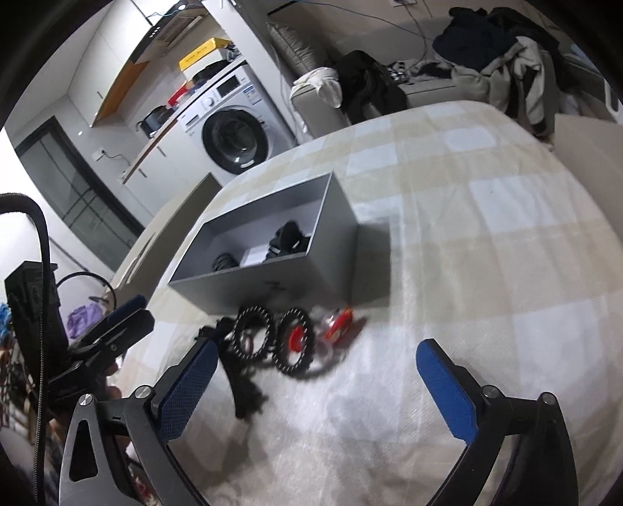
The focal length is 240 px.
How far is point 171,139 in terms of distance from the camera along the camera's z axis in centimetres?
133.9

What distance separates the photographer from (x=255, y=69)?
0.933 metres

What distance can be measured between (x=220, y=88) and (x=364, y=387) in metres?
1.522

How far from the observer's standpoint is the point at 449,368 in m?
0.078

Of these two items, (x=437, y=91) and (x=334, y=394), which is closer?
(x=334, y=394)

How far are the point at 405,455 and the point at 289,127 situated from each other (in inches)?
58.64

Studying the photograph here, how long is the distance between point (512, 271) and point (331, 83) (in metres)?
1.071

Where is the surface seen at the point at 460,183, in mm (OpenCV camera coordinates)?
(147, -90, 207)

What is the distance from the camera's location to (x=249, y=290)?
0.631 feet

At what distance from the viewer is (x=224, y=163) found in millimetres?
1381

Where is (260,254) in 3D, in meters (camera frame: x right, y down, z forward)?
(-0.070, -0.019, 0.286)

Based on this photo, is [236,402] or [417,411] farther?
[236,402]

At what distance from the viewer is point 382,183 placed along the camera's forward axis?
10.50 inches

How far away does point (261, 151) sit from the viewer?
1266 millimetres

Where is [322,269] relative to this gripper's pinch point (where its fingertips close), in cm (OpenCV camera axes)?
(0.2, -3.7, 3.0)

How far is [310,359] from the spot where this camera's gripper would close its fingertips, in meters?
0.035

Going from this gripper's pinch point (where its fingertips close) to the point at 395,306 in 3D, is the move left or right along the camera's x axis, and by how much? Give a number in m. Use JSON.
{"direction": "right", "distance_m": 0.054}

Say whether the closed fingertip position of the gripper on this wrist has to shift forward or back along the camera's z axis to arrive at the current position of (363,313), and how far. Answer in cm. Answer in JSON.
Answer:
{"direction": "forward", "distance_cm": 4.6}

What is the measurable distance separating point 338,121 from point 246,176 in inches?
25.48

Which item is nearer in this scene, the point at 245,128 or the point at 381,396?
the point at 381,396

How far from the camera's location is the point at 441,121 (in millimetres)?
306

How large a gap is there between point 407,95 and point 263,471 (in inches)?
47.01

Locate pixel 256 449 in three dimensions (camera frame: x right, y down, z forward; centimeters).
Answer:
(-4.6, 13.3, 13.7)

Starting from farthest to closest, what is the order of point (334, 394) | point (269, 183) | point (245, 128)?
point (245, 128) > point (269, 183) > point (334, 394)

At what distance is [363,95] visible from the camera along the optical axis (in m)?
0.853

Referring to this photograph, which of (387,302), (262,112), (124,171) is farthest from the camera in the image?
(124,171)

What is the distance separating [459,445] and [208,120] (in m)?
1.625
